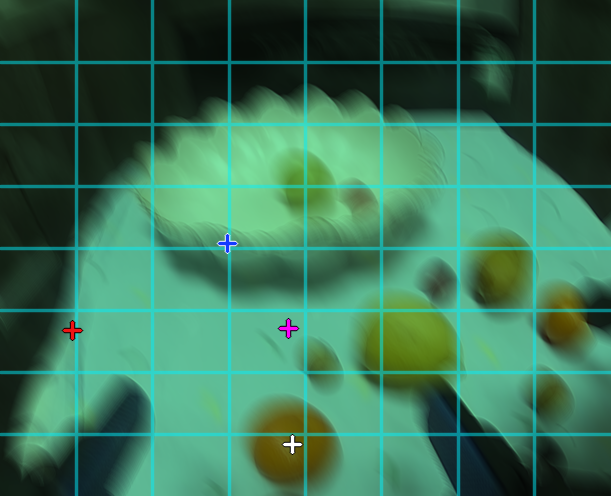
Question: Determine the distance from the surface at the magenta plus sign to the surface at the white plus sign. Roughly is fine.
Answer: My estimate is 11 centimeters.

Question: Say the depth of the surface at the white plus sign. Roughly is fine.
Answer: Approximately 16 centimeters.

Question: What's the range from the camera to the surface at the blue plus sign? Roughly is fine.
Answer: Somewhere near 24 centimeters.

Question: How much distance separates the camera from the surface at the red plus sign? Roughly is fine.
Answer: 26 centimeters from the camera.

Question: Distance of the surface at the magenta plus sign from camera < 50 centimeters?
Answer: Yes

